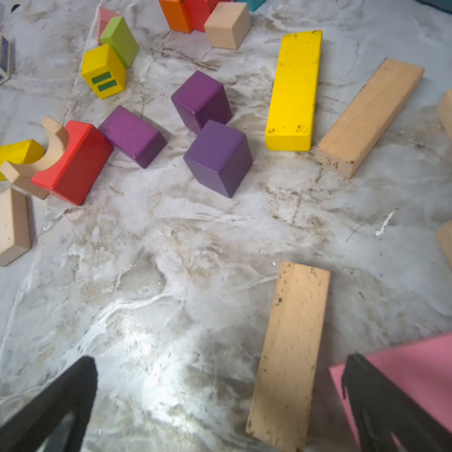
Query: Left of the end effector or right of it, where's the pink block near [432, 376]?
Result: Right.
